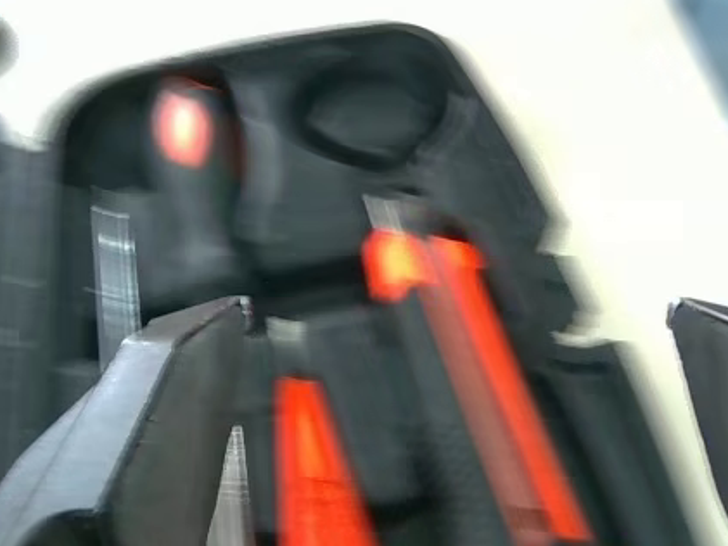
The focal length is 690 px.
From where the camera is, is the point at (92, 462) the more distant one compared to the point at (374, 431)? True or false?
False.
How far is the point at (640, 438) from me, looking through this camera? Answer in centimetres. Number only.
14.9
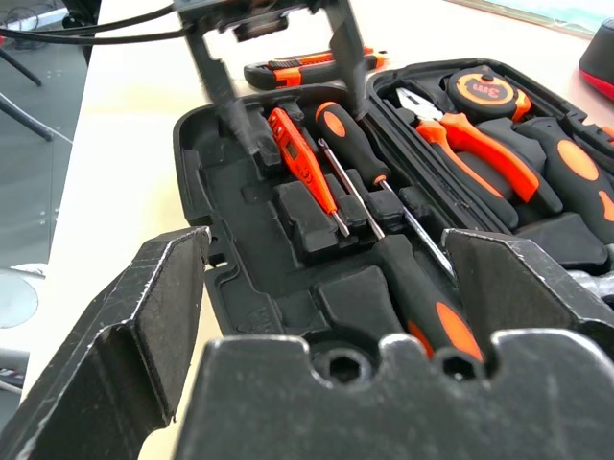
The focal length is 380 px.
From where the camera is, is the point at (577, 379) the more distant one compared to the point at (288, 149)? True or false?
False.
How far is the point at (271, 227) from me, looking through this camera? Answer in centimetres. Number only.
23.5
